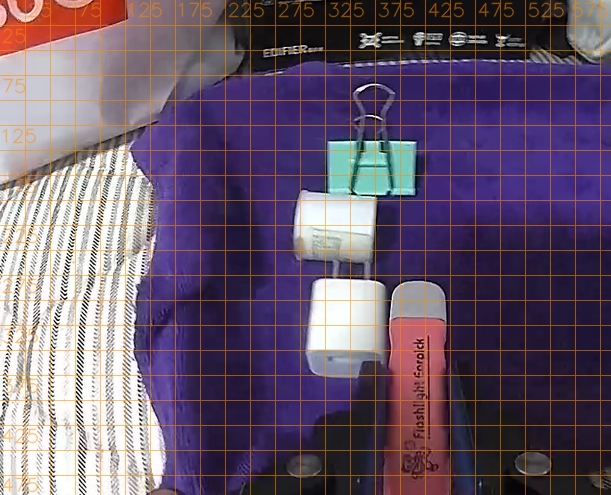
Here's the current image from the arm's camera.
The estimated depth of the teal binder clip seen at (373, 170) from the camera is 21.5 cm.
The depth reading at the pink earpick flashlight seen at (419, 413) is 10.4 cm.
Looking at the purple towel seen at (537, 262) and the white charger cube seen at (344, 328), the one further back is the purple towel.
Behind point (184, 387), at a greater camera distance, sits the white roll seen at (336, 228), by 4.1 cm.
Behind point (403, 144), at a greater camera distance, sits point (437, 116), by 3.5 cm.
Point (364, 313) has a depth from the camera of 15.8 cm.
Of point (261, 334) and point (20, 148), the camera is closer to point (261, 334).
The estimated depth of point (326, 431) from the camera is 8.8 cm.
